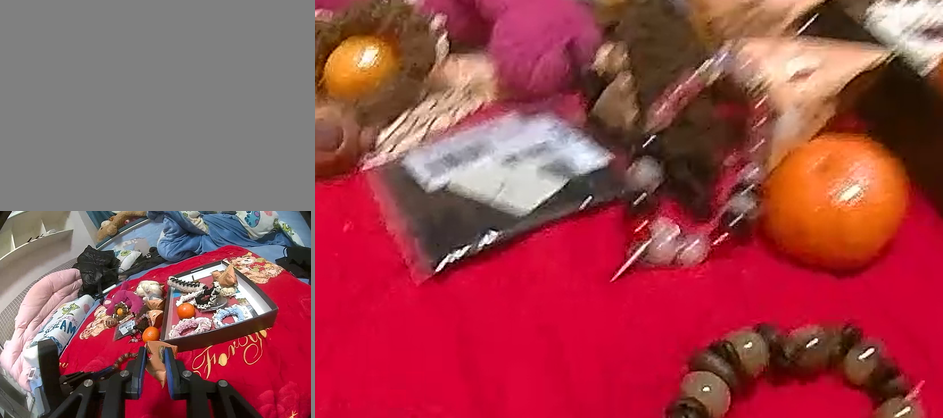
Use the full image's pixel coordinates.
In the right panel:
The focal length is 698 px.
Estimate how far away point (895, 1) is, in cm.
30.3
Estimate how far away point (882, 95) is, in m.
0.224
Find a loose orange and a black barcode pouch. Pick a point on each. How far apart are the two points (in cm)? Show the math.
Loose orange: pixel (835, 201), depth ≈ 18.2 cm
Black barcode pouch: pixel (499, 176), depth ≈ 20.8 cm
Gap in the image plane ≈ 9.9 cm
Depth gap = 20.8 - 18.2 = 2.6 cm
Straight-line distance = sqrt(gap in the image plane^2 + depth gap^2) = sqrt(9.9^2 + 2.6^2) = 10.2 cm
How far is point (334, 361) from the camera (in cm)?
16.4
